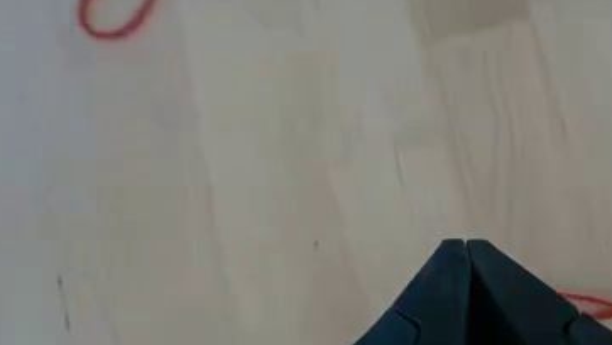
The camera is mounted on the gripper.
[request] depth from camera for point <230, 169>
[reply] Close to 22.5 cm.
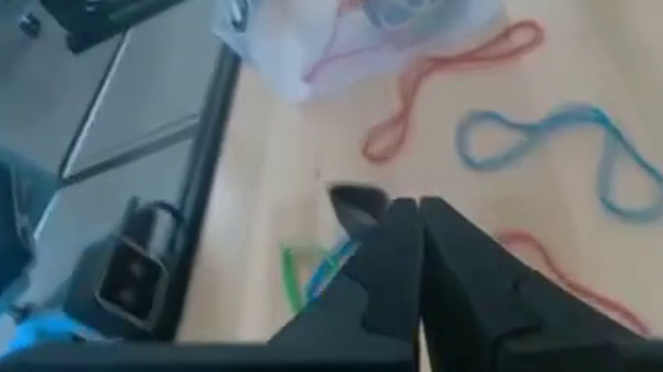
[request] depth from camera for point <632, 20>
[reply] Close to 31.7 cm.
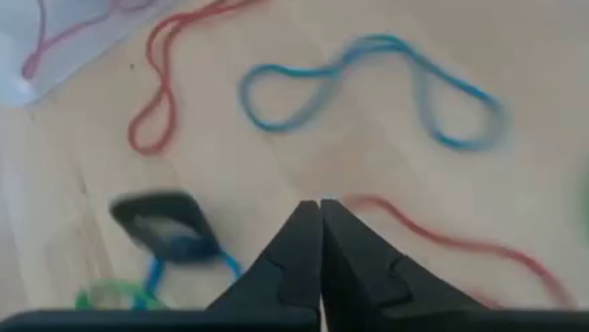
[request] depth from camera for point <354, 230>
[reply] Close to 8.7 cm.
